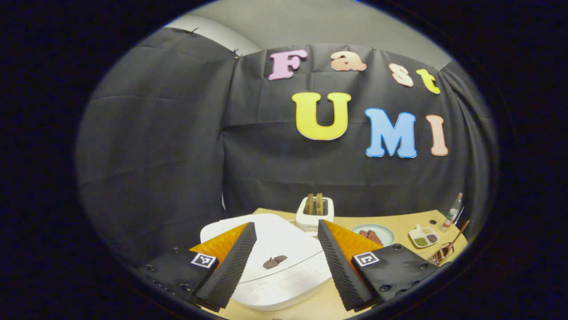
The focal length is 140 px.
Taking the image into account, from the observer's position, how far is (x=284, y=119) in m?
0.821

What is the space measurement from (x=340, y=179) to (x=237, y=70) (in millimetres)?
1289

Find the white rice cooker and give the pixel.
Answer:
(284,249)

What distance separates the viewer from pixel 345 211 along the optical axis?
738 mm

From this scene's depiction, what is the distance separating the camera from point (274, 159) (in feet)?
2.809

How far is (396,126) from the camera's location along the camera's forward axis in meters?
0.595

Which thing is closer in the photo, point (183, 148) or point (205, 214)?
point (183, 148)

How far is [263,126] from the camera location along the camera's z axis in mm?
871

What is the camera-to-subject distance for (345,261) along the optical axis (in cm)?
6.4

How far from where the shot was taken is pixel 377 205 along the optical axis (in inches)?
25.89

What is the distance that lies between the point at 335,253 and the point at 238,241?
7.9 centimetres

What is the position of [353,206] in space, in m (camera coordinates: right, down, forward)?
(0.404, 0.299, 0.720)

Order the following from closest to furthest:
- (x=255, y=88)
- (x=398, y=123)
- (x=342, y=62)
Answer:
(x=398, y=123) → (x=342, y=62) → (x=255, y=88)

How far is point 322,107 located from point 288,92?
9.93 inches

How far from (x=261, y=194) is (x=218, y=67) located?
117.1cm

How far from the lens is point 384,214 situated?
0.635 meters

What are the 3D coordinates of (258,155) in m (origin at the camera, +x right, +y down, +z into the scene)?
(-0.164, -0.043, 0.887)

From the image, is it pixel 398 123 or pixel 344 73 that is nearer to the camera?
pixel 398 123
